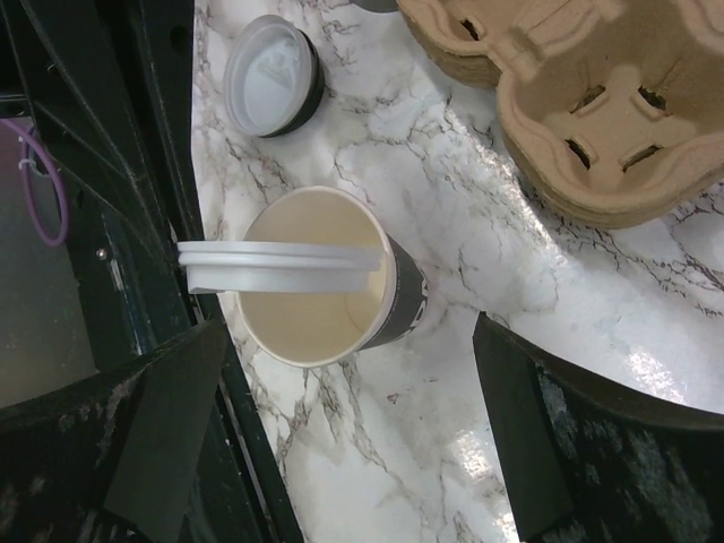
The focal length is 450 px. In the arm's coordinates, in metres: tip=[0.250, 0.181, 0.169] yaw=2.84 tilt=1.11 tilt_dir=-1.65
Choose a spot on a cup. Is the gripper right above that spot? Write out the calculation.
Cup: at (308, 330)
Spot straight below the gripper: (453, 345)
Offset right in the picture ≈ -0.066 m
Offset up in the picture ≈ 0.008 m
Picture right, in the arm's axes = (cos(yaw), sin(yaw)) = (cos(2.84), sin(2.84)) = (-0.955, 0.297)
Picture up, in the arm's axes = (-sin(yaw), cos(yaw)) = (-0.297, -0.955)
Move = offset right × picture right + offset up × picture up = -0.066 × (-0.955, 0.297) + 0.008 × (-0.297, -0.955) = (0.061, -0.027) m
Target = tip + move = (0.250, 0.181) + (0.061, -0.027) = (0.311, 0.154) m
Length of the move = √(0.061² + (-0.027)²) = 0.067 m
Lined up (within 0.02 m)? 0.067 ≥ 0.02, so no
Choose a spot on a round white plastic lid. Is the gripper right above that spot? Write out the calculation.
Round white plastic lid: at (267, 76)
Spot straight below the gripper: (453, 345)
Offset right in the picture ≈ -0.135 m
Offset up in the picture ≈ 0.220 m
Picture right, in the arm's axes = (cos(yaw), sin(yaw)) = (cos(2.84), sin(2.84)) = (-0.955, 0.297)
Picture up, in the arm's axes = (-sin(yaw), cos(yaw)) = (-0.297, -0.955)
Move = offset right × picture right + offset up × picture up = -0.135 × (-0.955, 0.297) + 0.220 × (-0.297, -0.955) = (0.064, -0.250) m
Target = tip + move = (0.250, 0.181) + (0.064, -0.250) = (0.314, -0.069) m
Length of the move = √(0.064² + (-0.250)²) = 0.258 m
Lined up (within 0.02 m)? 0.258 ≥ 0.02, so no
